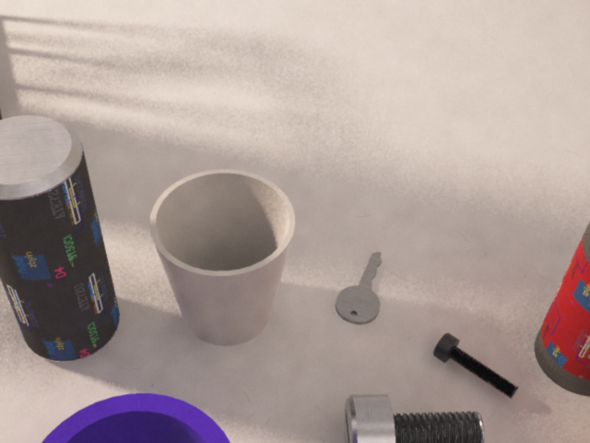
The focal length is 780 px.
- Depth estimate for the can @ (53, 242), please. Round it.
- Approximately 14 inches.
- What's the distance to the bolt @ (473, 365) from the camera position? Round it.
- Approximately 16 inches.
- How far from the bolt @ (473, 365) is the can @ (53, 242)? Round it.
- Approximately 9 inches.
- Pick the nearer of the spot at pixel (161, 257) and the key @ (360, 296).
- The spot at pixel (161, 257).
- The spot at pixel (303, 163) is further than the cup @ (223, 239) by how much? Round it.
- Approximately 4 inches.
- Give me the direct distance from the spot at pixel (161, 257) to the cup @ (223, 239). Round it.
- Approximately 3 inches.
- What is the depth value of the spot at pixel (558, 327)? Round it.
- Approximately 16 inches.
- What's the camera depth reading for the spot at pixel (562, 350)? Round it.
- Approximately 16 inches.
